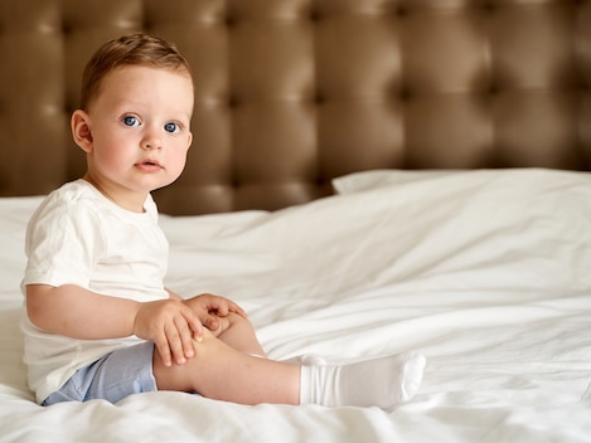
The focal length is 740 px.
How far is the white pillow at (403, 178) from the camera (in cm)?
201.0
